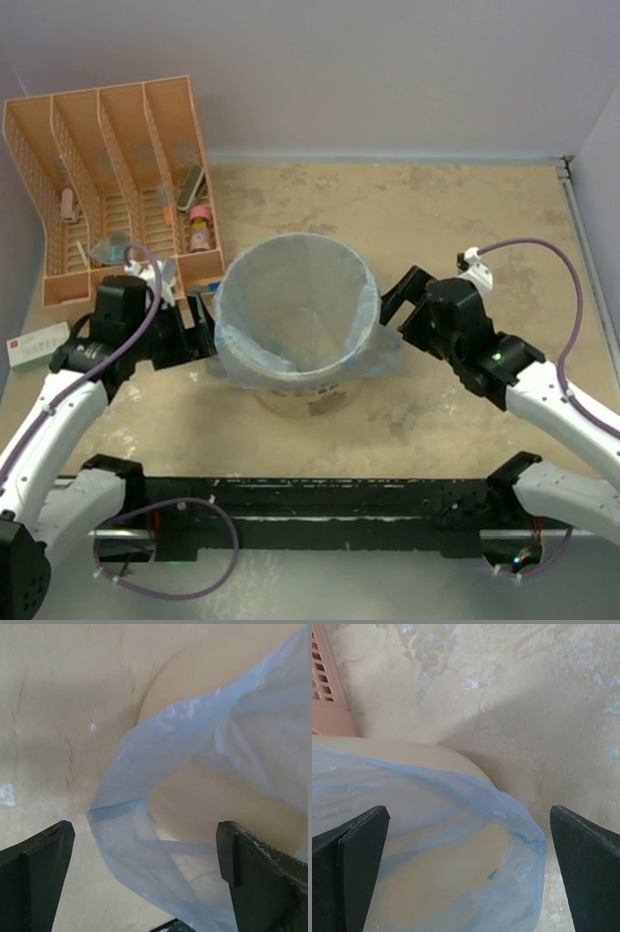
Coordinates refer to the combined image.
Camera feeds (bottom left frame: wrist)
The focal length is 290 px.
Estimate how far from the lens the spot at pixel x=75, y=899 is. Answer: About 267 millimeters from the camera.
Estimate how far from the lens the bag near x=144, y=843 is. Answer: About 255 millimeters from the camera.
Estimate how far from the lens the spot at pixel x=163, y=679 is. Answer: About 263 millimeters from the camera.
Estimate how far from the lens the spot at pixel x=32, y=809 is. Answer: About 231 millimeters from the camera.
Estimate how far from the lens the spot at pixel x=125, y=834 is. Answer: About 259 millimeters from the camera.
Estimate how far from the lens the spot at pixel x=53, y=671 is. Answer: About 219 millimeters from the camera.
